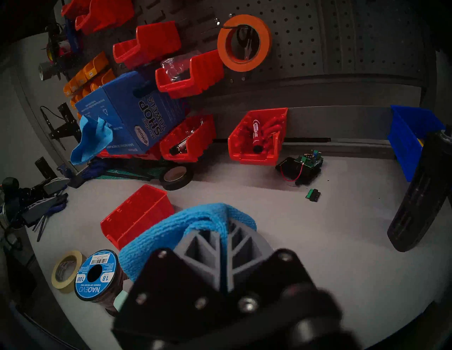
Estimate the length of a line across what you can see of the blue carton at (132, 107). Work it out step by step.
Actual span: about 17.8 cm
Edges: (112, 80), (157, 141)
Span in pixels = sqrt((157 - 112)^2 + (141 - 80)^2) = 76 px
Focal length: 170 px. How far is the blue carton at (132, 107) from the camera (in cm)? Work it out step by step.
Distance = focal length * actual span / span in pixels = 170 * 17.8 / 76 = 39.8 cm
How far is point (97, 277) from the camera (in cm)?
25.6
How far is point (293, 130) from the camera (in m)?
0.436
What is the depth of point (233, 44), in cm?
37.4
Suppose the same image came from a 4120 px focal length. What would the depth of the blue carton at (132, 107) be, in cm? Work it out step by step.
Distance = focal length * actual span / span in pixels = 4120 * 17.8 / 76 = 964.9 cm
